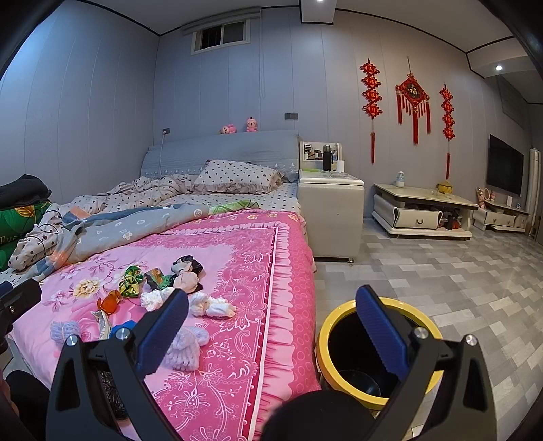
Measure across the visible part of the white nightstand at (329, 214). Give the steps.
Real span: about 58.2 cm
Opposite edges: (325, 257), (333, 176)
Apparent span = sqrt((333 - 325)^2 + (257 - 176)^2) = 81 px
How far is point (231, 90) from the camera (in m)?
2.143
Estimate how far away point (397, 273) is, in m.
1.291
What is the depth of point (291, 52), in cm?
186.8
